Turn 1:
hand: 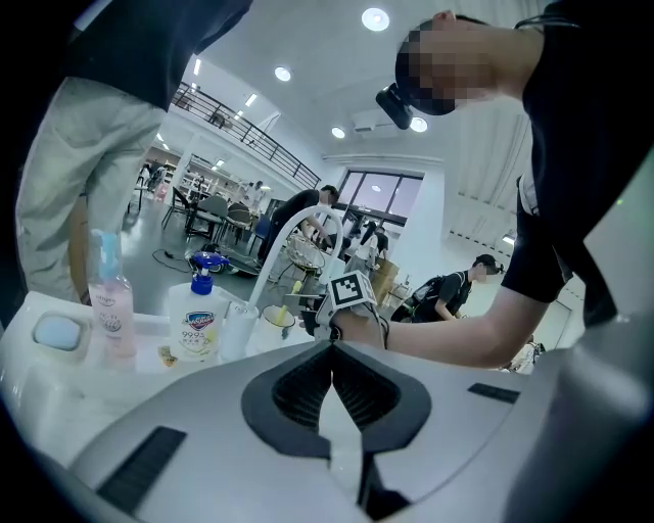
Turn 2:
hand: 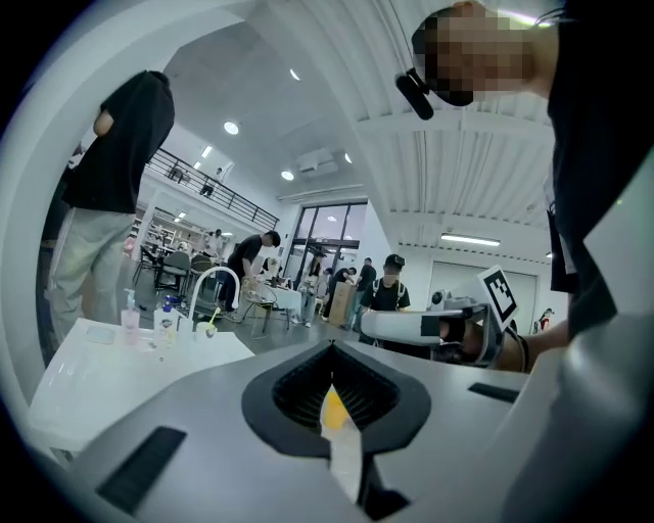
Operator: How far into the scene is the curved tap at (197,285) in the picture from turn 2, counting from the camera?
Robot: approximately 0.49 metres
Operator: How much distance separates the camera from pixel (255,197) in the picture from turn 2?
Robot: approximately 6.13 metres
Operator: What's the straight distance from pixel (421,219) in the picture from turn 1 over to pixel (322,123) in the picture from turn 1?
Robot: approximately 4.81 metres
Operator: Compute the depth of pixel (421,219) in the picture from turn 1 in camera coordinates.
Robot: approximately 3.99 metres
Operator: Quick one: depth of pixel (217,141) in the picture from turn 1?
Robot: approximately 3.46 metres
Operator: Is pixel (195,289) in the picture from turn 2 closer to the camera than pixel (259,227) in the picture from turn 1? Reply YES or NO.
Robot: YES
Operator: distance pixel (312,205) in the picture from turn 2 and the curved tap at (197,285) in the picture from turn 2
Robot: approximately 6.78 metres
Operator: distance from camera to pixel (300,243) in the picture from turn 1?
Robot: approximately 1.83 metres
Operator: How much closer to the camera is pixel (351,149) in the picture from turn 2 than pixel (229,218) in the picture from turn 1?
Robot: 0.91 metres
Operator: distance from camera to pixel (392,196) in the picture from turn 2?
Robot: approximately 2.43 metres
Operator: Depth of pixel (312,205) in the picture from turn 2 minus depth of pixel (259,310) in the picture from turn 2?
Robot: approximately 4.00 metres
